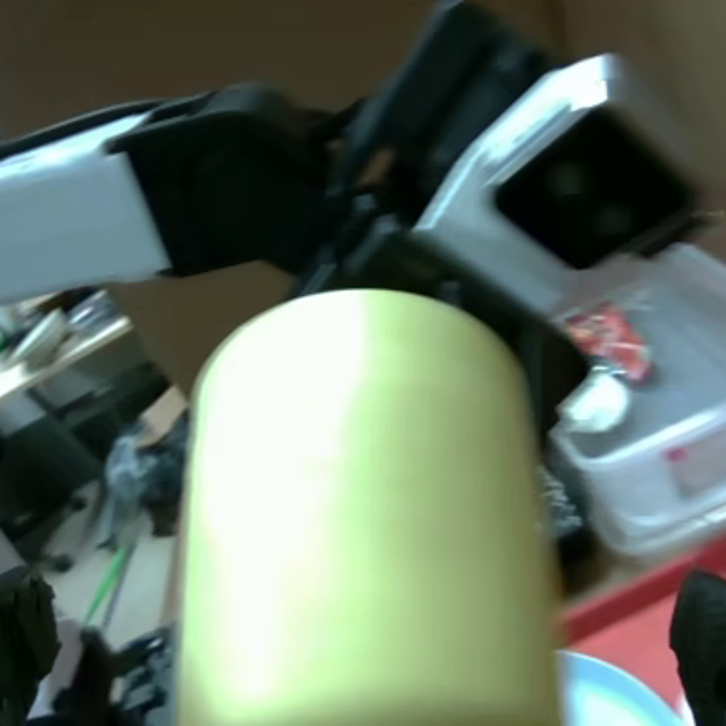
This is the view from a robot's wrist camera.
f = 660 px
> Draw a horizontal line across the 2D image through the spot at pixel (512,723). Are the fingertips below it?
No.
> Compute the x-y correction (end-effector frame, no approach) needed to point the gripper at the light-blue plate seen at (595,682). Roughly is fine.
Approximately 0.15 metres right and 0.29 metres down.
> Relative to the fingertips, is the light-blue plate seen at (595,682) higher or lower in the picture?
The light-blue plate seen at (595,682) is lower in the picture.
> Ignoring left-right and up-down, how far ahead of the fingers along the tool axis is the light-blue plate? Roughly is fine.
It's 0.22 metres.
